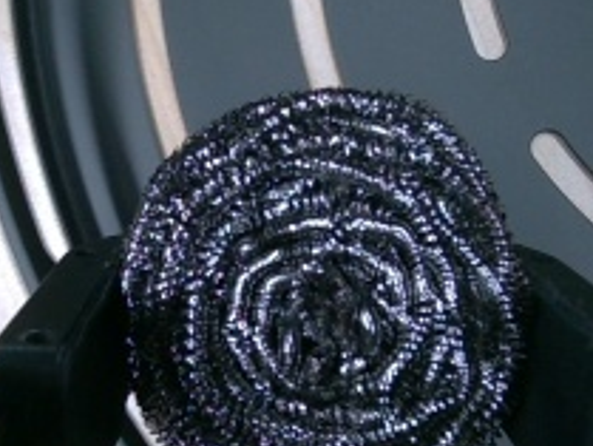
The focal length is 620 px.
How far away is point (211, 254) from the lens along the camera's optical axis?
2.67 inches

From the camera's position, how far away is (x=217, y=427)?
6.7cm

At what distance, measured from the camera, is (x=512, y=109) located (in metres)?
0.153

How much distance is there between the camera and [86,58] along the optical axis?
153 mm

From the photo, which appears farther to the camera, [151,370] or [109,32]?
[109,32]

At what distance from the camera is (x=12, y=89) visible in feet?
0.511

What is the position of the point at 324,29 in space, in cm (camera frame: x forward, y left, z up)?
(15.4, -0.7, 4.8)

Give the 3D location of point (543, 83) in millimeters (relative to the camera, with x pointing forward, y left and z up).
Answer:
(153, -58, 33)

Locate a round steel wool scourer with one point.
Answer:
[322, 302]

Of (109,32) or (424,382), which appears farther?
(109,32)

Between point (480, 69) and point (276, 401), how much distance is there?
0.115 meters

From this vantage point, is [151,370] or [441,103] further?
[441,103]

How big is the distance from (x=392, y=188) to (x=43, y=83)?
0.118 m

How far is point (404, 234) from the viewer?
0.067m

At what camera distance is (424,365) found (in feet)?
0.216

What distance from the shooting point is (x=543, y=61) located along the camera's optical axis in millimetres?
153

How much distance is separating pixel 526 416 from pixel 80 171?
0.379 ft

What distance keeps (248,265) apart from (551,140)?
0.363 feet
